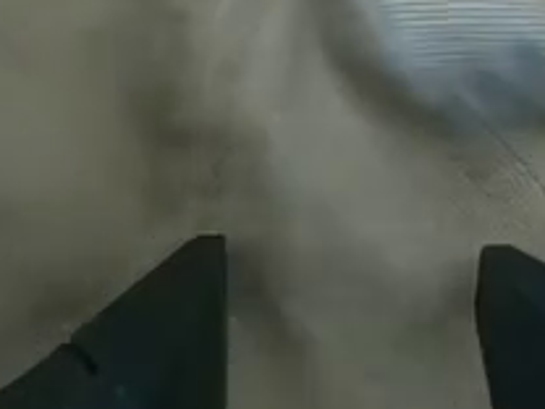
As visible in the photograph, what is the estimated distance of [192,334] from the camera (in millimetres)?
80

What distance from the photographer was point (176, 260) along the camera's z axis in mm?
98

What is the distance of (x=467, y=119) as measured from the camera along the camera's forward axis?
0.437ft

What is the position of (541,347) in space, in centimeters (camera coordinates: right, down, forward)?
(2.8, 1.4, 8.8)

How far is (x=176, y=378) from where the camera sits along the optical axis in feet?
0.239

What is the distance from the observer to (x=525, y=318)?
91 mm

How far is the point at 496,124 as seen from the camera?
0.437 ft

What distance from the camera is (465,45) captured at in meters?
0.128

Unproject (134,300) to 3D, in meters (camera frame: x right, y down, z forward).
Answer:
(-0.014, 0.009, 0.086)

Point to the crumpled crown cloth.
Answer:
(349,218)

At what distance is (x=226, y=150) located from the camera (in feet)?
0.441
